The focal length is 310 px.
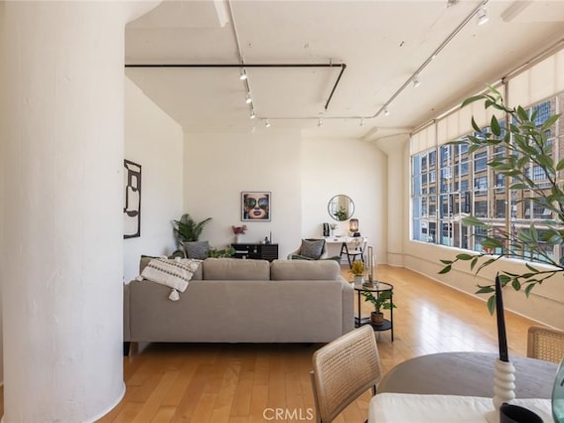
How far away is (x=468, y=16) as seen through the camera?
2920 mm

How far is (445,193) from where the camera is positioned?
590 cm

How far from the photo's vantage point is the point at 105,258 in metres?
2.02

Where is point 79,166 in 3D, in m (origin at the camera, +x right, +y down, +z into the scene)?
(-1.26, -0.28, 1.88)

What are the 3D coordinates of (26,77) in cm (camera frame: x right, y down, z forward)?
(-154, -80, 181)

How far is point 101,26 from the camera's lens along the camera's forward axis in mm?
1986

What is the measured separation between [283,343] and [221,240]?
13.0 ft

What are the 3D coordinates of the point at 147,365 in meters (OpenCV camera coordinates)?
(-1.16, 1.33, 2.63)

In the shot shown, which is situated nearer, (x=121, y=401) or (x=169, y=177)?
(x=121, y=401)

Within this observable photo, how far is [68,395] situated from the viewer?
1.87 metres

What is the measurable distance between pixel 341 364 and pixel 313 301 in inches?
63.4

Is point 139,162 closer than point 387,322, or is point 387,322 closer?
point 387,322

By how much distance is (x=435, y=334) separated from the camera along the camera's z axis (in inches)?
132

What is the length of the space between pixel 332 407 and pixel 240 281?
1.80 meters

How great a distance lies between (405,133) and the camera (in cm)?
693

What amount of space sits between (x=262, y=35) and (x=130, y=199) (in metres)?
2.75

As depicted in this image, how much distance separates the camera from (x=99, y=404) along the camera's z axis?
198 centimetres

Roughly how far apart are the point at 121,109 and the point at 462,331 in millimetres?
3959

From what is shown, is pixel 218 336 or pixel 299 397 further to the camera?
pixel 218 336

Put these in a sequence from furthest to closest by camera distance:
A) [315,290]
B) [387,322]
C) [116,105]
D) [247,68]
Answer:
[247,68]
[387,322]
[315,290]
[116,105]

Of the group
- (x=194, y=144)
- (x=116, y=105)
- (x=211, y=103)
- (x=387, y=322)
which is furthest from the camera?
(x=194, y=144)

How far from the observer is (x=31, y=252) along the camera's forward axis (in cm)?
182

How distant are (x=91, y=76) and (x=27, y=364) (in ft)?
5.97
